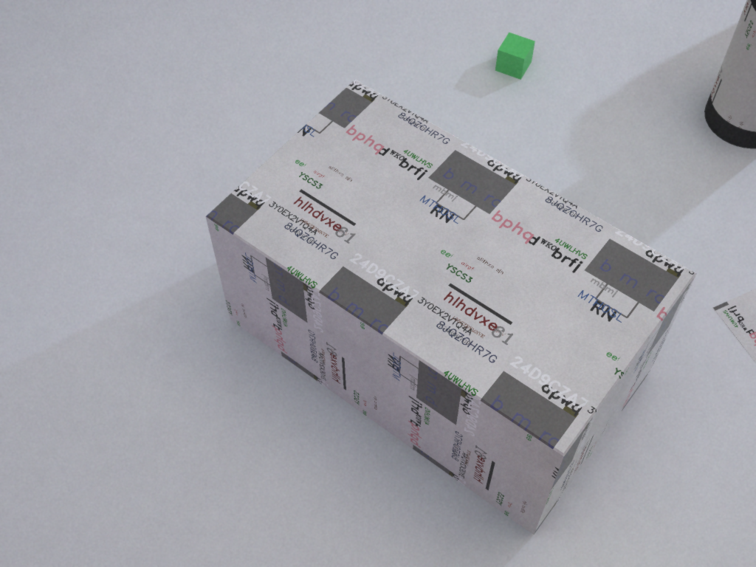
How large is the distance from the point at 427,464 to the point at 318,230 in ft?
0.425

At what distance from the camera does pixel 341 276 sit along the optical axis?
44.2cm

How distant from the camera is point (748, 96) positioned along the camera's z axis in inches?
22.58

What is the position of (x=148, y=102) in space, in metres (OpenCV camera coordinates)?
(-0.143, -0.113, 0.625)

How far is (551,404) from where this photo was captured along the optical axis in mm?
408

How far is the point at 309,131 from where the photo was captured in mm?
489

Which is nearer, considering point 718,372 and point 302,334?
point 302,334

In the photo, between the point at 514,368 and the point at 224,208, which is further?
the point at 224,208

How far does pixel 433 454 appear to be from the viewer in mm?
484

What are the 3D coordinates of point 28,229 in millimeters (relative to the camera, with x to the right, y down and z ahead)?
(-199, -31, 572)

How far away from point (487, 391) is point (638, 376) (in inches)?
4.26

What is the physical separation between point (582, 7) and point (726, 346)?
266 mm

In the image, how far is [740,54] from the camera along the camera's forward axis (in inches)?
22.10

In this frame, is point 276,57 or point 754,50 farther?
point 276,57

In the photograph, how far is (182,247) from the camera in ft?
1.852

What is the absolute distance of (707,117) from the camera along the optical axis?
61.3cm

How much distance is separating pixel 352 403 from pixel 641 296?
15.6cm
